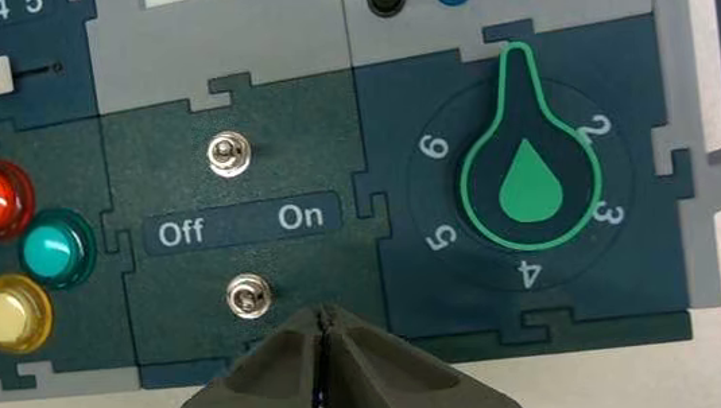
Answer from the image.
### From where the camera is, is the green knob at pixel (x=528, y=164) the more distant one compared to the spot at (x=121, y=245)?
No

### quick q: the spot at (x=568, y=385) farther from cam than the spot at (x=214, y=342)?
Yes

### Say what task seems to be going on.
Operating controls on a panel, possibly a toggle switch.

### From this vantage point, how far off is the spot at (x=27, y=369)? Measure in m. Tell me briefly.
0.217 m, roughly.

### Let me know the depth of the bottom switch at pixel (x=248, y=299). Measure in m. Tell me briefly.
Looks like 0.209 m.

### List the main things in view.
Two toggle switches, a numbered dial, coloured buttons or lights, an Off/On label, gripper jaws.

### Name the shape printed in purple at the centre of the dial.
A teardrop, but it's green, not purple.

